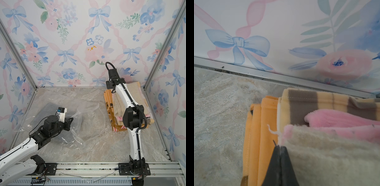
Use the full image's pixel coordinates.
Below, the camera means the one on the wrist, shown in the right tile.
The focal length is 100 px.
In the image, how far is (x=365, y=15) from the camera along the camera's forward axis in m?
0.18

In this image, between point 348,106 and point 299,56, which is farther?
point 299,56

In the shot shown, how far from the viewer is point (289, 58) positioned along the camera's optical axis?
0.929 ft

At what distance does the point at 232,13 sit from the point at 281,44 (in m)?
0.11

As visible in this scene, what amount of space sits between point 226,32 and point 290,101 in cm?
19.8

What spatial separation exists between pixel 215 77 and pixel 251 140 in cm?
19.5

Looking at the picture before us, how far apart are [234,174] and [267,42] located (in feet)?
0.96

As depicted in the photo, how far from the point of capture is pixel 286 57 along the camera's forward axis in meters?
0.28

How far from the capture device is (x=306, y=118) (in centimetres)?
19.5

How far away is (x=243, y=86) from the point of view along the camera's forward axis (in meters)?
0.30

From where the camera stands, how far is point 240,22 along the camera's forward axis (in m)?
0.20

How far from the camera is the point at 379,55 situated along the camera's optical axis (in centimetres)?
25.1

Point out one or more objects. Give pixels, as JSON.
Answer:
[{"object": "cream blanket", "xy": [350, 161]}]

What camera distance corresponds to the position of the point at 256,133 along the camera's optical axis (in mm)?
237

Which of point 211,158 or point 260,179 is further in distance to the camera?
point 211,158

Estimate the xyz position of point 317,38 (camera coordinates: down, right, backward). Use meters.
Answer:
(-0.107, 0.063, -0.222)

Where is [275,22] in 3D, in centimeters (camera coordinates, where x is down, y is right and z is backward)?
(-12.5, -2.3, -19.6)
